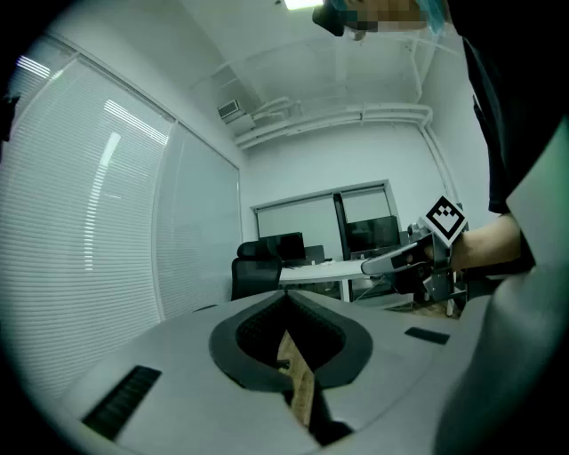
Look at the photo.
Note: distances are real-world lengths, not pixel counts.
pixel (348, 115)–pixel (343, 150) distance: 0.63 m.
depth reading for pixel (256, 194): 2.33 m.
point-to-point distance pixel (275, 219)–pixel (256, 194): 0.57 m.
